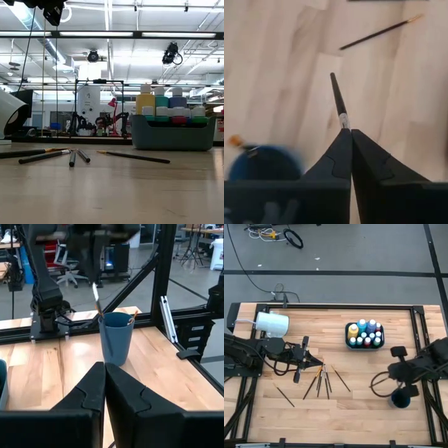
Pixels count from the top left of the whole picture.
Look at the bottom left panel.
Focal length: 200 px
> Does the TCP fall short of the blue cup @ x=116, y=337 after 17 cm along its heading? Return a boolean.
true
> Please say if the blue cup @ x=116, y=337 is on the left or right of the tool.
With respect to the fingers, the blue cup @ x=116, y=337 is located on the right.
